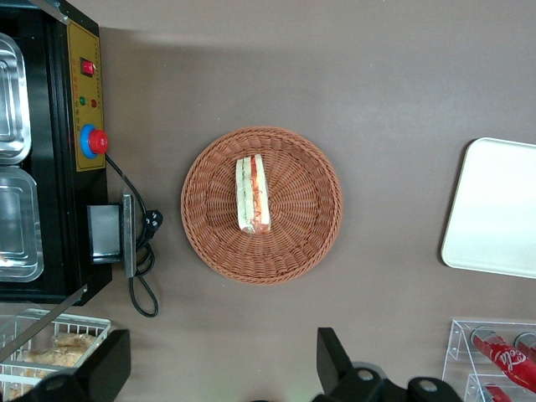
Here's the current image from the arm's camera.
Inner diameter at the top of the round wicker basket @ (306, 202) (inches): 10.8
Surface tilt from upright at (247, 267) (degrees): 44
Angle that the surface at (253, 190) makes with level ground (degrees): 42
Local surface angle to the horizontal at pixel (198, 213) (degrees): 52
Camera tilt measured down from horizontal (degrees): 80
